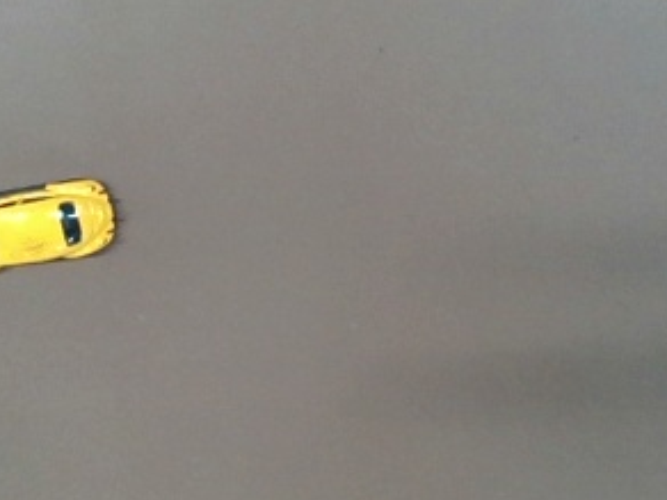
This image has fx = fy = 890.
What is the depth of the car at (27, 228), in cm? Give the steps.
Real span ≈ 4.6 cm
Edge pixels: (21, 189), (34, 263)
Span in pixels = √((34 - 21)² + (263 - 189)²) = 75 px
Depth = focal length · real span / span in pixels = 890 · 4.6 / 75 = 54.6 cm
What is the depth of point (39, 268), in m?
0.554
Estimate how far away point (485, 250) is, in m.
0.543
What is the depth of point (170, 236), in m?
0.547
